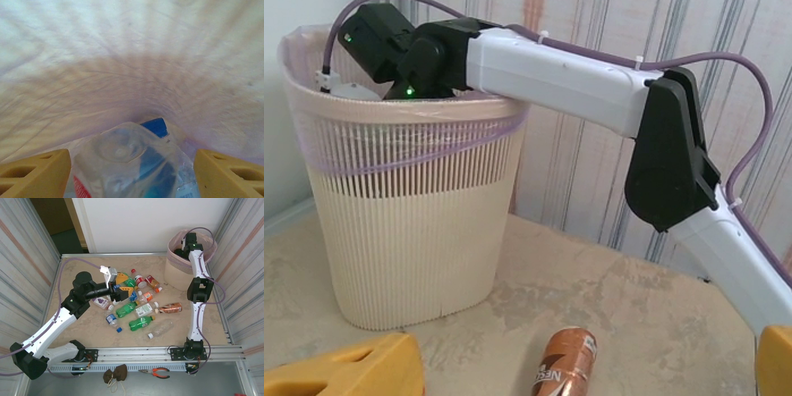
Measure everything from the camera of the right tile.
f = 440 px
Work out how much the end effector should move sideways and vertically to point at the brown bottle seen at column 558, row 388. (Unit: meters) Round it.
0.03 m left and 0.31 m down
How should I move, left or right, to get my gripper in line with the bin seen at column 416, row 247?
left
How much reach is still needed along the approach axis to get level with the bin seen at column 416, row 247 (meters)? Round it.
about 0.33 m
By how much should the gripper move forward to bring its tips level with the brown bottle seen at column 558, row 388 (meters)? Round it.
about 0.24 m
